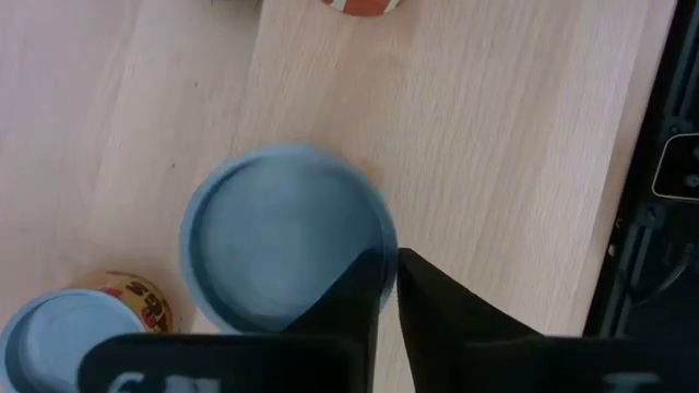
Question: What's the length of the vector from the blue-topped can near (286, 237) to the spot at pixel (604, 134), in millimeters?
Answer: It's about 184 millimeters.

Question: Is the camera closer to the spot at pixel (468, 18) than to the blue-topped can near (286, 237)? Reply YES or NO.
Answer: NO

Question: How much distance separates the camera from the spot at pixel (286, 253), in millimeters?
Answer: About 114 millimeters.

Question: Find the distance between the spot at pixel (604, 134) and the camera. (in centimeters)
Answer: The camera is 19.2 centimeters from the spot at pixel (604, 134).

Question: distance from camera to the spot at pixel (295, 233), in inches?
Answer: Close to 4.5 inches.

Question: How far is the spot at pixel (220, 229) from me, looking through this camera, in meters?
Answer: Its depth is about 0.111 meters.

